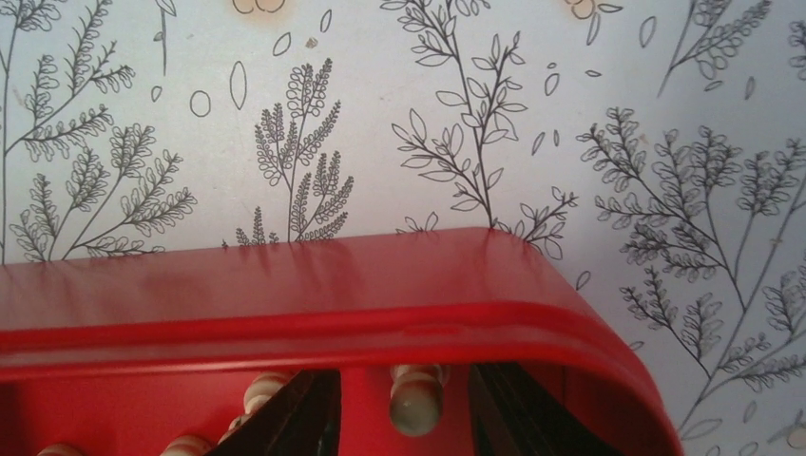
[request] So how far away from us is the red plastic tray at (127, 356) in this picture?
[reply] approximately 2.2 in
